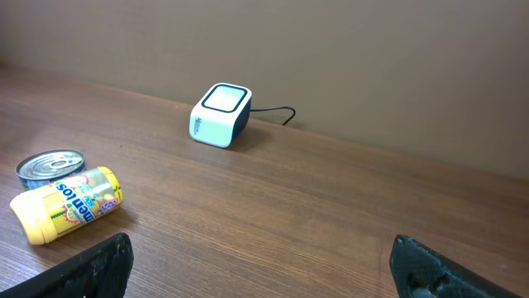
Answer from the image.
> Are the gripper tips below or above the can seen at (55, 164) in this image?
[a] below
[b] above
a
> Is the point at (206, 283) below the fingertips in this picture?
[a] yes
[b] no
a
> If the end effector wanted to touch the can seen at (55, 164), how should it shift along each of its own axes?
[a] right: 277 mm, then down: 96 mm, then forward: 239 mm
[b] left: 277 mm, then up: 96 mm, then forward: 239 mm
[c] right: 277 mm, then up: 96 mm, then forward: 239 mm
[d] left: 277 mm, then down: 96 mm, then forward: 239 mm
d
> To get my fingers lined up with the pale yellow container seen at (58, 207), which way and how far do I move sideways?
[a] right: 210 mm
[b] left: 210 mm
b
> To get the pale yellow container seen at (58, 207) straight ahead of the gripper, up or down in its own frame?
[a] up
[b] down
b
